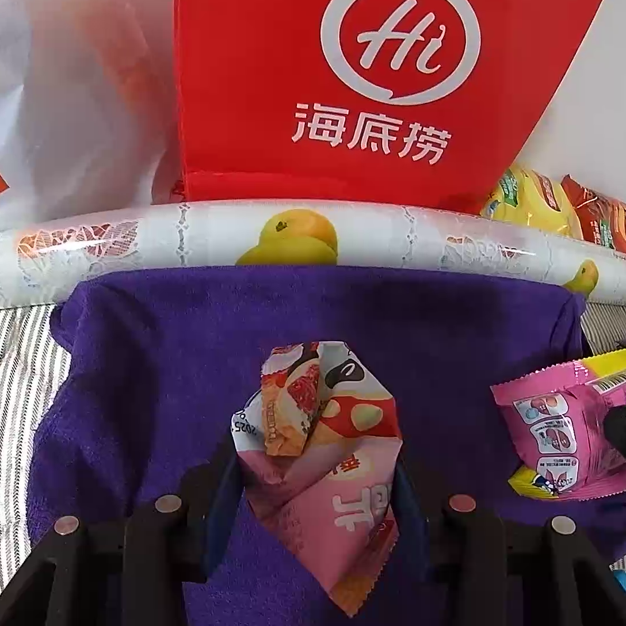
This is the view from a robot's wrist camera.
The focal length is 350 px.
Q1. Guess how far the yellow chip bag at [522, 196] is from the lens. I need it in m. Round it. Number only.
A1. 0.26

